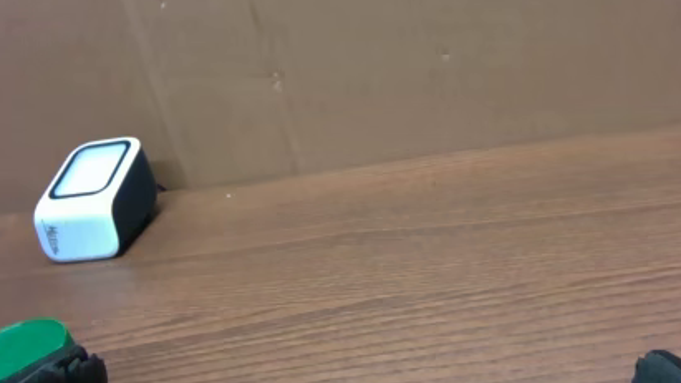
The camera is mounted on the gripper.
the green cap near column 27, row 340 L-R distance from jaws (centimetres; count left as positive)	19.8
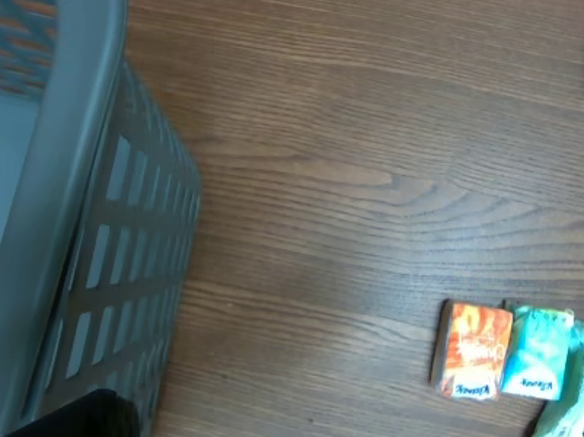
the grey plastic basket near column 44, row 175 L-R distance from jaws (centimetres; count left as positive)	7.6
